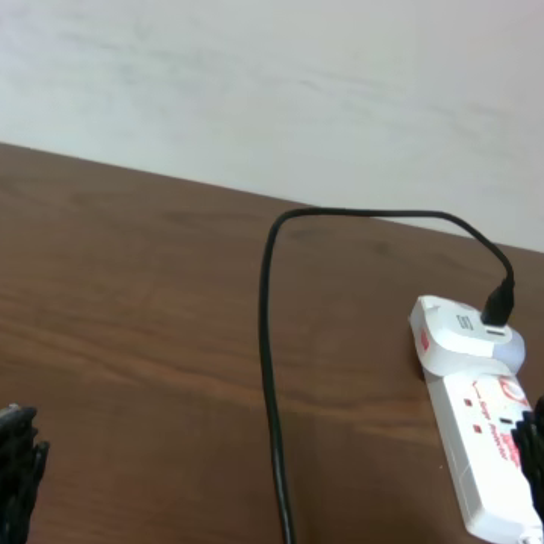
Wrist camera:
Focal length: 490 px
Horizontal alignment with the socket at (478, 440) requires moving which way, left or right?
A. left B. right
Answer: B
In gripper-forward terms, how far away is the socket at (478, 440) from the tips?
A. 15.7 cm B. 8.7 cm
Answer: A
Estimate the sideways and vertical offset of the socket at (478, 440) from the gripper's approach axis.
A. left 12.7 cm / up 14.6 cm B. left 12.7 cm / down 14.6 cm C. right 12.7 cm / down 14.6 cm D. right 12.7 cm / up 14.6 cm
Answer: C
